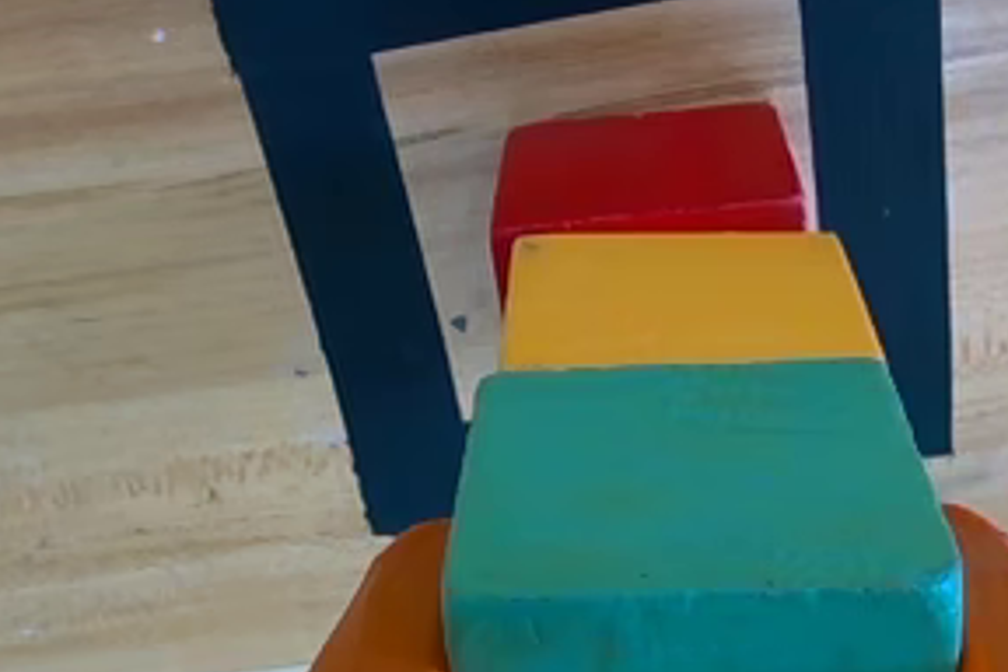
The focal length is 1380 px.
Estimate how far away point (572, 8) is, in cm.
19.7
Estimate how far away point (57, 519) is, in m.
0.244
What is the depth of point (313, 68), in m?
0.201
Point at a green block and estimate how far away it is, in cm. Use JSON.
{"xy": [701, 582], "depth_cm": 10.9}
